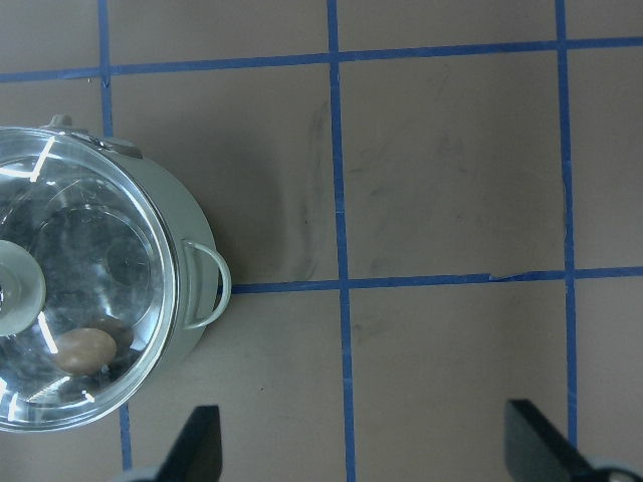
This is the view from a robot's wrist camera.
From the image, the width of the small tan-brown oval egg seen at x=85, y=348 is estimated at 2.2 in.
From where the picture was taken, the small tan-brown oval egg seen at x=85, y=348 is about 17.3 in away.
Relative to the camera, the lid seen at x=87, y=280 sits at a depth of 17.9 in.
